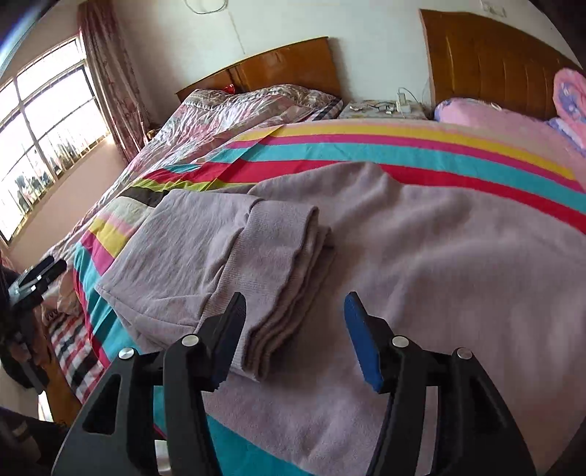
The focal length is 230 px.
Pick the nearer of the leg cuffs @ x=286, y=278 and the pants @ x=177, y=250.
The leg cuffs is in front.
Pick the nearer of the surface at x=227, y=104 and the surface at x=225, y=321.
The surface at x=225, y=321 is in front.
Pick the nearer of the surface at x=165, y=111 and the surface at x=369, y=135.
The surface at x=369, y=135 is in front.
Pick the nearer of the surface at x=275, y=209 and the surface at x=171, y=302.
The surface at x=171, y=302 is in front.
